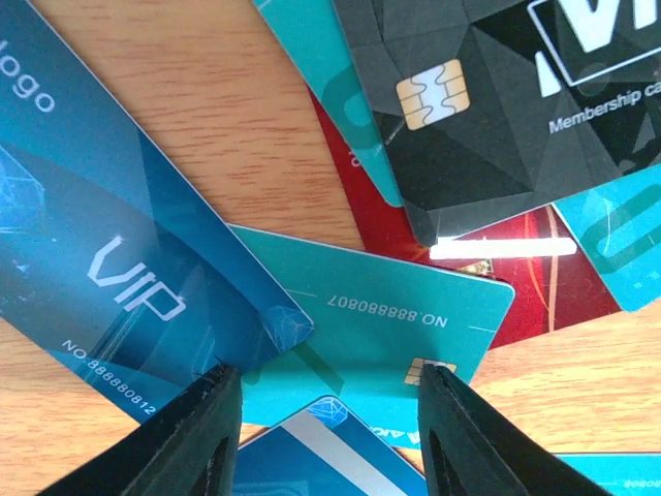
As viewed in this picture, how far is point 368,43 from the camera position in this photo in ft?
0.216

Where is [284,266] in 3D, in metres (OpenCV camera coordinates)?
(-0.009, 0.004, 0.084)

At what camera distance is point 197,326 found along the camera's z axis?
3.55 inches

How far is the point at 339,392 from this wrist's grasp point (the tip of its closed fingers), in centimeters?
0.5

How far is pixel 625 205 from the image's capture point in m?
0.079

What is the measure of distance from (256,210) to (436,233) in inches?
1.42

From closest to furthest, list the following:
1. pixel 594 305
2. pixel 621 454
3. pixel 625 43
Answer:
pixel 625 43, pixel 594 305, pixel 621 454

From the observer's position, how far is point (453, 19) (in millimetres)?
65

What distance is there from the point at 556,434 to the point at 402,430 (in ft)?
0.140

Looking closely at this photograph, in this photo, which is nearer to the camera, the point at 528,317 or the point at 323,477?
the point at 528,317

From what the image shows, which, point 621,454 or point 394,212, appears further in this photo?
point 621,454

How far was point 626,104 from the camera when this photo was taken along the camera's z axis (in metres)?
0.071

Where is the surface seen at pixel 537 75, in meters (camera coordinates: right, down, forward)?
(0.036, -0.029, 0.068)

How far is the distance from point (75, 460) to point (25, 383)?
0.028m

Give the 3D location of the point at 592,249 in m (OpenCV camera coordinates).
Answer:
(0.055, 0.001, 0.084)

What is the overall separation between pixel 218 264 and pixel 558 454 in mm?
107

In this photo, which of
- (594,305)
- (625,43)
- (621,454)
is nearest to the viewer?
(625,43)

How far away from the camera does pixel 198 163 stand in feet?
0.246

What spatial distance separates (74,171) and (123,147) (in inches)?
0.43

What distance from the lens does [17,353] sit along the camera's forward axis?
9.3 cm

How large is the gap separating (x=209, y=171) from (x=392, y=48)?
39 millimetres

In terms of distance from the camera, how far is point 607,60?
0.221ft

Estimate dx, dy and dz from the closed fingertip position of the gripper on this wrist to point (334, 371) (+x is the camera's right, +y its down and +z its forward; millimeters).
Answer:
(1, -4, 1)

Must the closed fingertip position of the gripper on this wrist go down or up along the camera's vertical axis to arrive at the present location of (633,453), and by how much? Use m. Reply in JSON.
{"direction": "down", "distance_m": 0.024}

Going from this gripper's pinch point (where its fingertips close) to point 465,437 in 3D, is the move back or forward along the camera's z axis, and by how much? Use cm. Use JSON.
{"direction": "back", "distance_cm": 2.7}

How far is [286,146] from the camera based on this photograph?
7.4 cm

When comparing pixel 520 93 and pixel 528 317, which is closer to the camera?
pixel 520 93
